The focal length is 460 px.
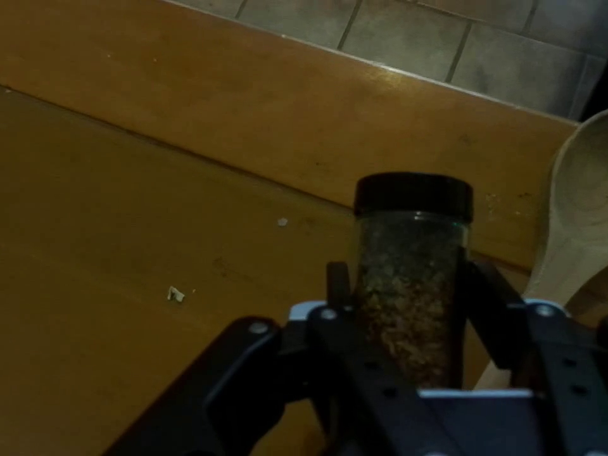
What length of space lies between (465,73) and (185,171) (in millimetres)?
1191

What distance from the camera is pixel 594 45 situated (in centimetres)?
121.0

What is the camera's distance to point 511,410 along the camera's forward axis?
8.9cm

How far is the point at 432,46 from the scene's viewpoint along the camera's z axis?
1.282 m

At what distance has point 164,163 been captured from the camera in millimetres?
243

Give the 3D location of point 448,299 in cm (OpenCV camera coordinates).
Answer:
(4.9, 2.4, 15.5)

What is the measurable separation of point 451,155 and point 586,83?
1.225m

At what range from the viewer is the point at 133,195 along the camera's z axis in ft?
0.789

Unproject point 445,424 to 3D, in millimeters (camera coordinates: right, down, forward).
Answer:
(25, 34, 80)

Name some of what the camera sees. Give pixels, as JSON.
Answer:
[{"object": "clear spice jar", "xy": [412, 243]}]

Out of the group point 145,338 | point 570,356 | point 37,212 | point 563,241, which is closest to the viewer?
point 570,356

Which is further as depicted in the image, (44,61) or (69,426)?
(44,61)

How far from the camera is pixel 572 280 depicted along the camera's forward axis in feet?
0.629

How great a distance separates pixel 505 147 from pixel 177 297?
17.4cm

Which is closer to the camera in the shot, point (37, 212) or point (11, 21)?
point (37, 212)

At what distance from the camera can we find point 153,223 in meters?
0.235

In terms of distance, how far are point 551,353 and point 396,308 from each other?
0.201 ft

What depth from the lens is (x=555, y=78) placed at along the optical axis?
47.48 inches
